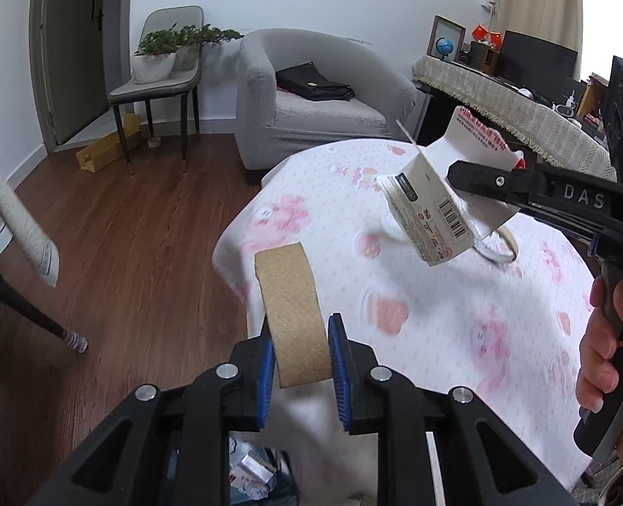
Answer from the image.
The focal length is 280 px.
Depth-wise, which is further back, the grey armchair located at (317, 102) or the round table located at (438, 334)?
My answer is the grey armchair.

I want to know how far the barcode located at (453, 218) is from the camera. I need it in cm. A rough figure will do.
Somewhere near 15 cm.

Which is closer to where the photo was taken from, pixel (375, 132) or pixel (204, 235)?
Pixel (204, 235) is in front.

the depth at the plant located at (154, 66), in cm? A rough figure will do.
86 cm, roughly.

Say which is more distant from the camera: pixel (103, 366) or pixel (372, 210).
Pixel (103, 366) lies farther out.

